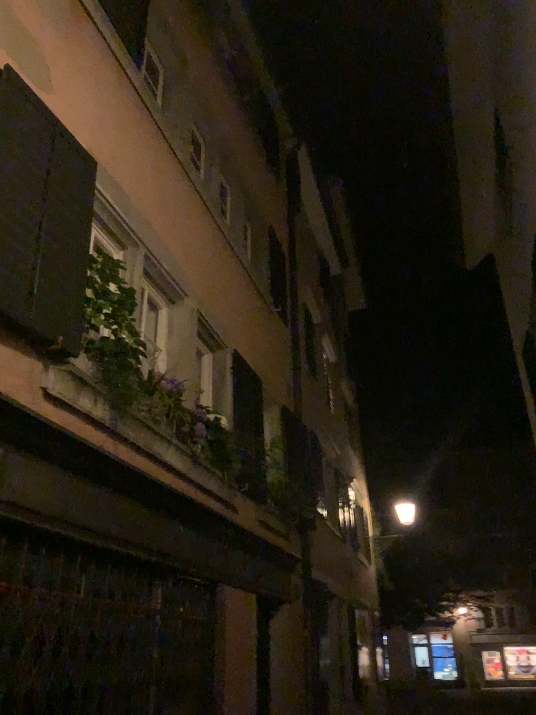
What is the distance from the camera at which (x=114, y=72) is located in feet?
15.1

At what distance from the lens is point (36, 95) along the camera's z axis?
326 cm

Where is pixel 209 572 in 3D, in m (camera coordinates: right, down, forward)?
(-0.44, 1.70, 4.55)

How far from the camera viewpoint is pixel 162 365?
4996 millimetres

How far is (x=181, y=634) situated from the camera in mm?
4074

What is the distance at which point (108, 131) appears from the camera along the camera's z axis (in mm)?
4145

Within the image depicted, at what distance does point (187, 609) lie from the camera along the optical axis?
421 centimetres

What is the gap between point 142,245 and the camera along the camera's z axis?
14.9ft

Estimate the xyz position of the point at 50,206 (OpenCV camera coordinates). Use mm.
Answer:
(-1135, -751, 3127)

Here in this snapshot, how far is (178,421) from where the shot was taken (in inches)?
166

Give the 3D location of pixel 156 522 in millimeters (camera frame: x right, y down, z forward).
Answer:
(-700, 1090, 3779)

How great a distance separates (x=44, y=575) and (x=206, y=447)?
1.77 meters

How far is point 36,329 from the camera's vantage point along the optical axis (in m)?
2.86

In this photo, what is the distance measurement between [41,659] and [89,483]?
0.83 m

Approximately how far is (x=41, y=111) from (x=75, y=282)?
0.96 m
